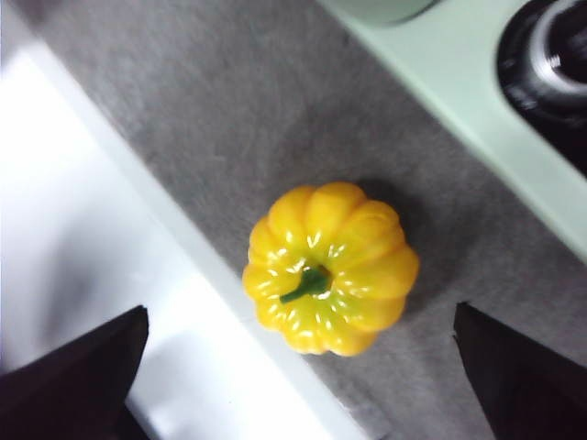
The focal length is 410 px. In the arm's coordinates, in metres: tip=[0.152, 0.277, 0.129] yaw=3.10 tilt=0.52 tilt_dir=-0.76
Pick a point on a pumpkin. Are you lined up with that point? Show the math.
Pumpkin: at (329, 265)
Where the gripper would land: (355, 283)
Offset right in the image ≈ -0.011 m
Offset up in the image ≈ 0.008 m
Image right, in the arm's axes = (cos(yaw), sin(yaw)) = (cos(3.10), sin(3.10)) = (-0.999, 0.042)
Image up, in the arm's axes = (-sin(yaw), cos(yaw)) = (-0.042, -0.999)
Move = offset right * image right + offset up * image up = -0.011 * (-0.999, 0.042) + 0.008 * (-0.042, -0.999) = (0.011, -0.008) m
New position = tip + move = (0.152, 0.277) + (0.011, -0.008) = (0.163, 0.269) m
Length of the move = sqrt(0.011^2 + (-0.008)^2) = 0.014 m
Lined up (within 0.02 m)? 0.014 < 0.02, so yes
